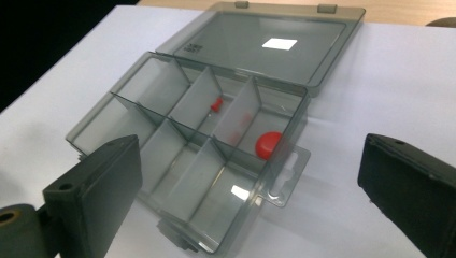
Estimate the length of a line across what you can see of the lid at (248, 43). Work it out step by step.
Real size ≈ 20.9 cm
Opposite edges: (169, 40), (342, 47)
Size in pixels = √((342 − 169)² + (47 − 40)²) = 173 px
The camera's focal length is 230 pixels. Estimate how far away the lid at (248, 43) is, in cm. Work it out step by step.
Distance from the camera = focal length × real size / size in pixels = 230 × 20.9 / 173 = 27.8 cm
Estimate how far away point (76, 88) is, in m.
0.358
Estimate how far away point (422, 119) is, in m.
0.174
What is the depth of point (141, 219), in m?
0.204
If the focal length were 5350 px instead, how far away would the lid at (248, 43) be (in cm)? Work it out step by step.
Distance from the camera = focal length × real size / size in pixels = 5350 × 20.9 / 173 = 646.3 cm
